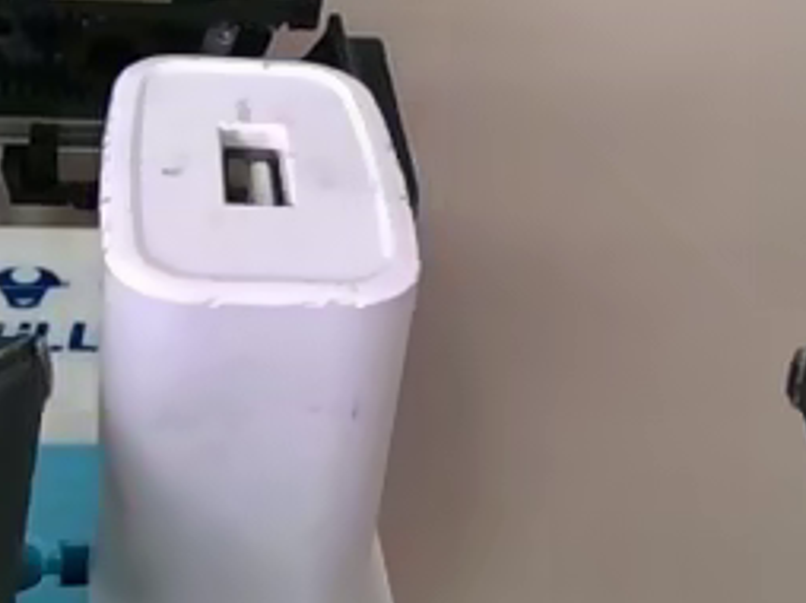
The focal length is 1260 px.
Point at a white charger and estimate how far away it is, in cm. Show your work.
Location: (245, 417)
Edge pixels: (104, 391), (396, 398)
Size in pixels = sqrt((396 - 104)**2 + (398 - 391)**2) = 292 px
True size ~ 2.2 cm
Distance = focal length * true size / size in pixels = 1260 * 2.2 / 292 = 9.5 cm
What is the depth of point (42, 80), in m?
0.19
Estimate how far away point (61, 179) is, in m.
0.20
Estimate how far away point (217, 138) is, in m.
0.10
